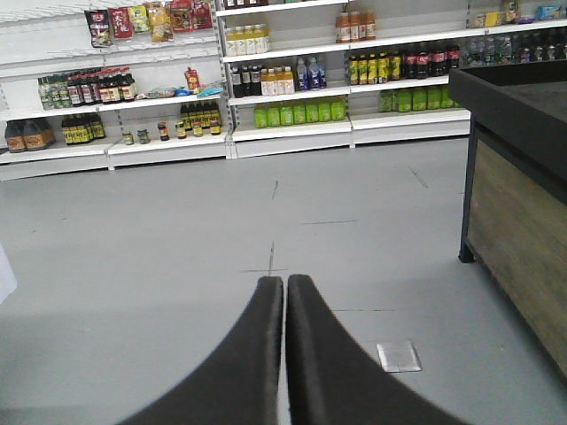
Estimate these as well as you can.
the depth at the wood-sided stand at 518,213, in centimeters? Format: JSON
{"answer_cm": 126.3}
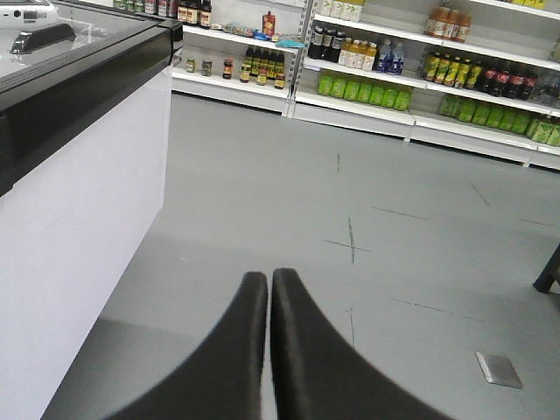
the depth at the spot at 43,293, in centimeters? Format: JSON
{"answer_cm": 60.2}
